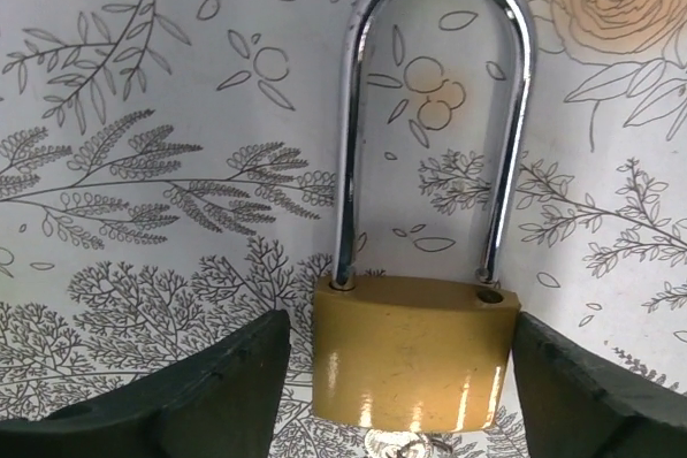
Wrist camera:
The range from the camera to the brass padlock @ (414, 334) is 5 in.
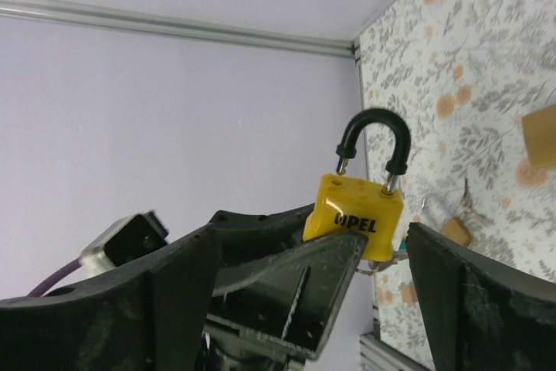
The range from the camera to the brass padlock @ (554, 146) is 15 in.
